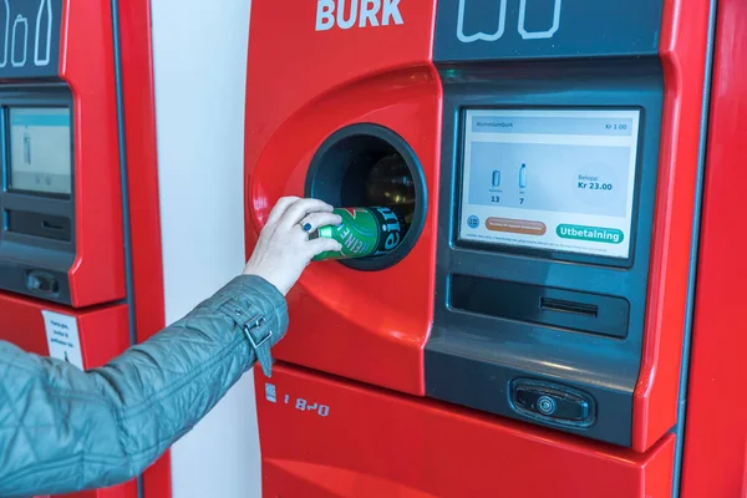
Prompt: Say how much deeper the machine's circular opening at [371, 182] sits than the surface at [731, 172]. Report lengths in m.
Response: 0.36 meters.

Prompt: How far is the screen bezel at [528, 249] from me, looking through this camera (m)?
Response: 1.39 meters.

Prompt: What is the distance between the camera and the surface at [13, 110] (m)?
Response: 2.01 meters.

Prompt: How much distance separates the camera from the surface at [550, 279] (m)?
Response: 1.37 meters.

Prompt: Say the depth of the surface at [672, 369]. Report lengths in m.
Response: 1.35 meters.

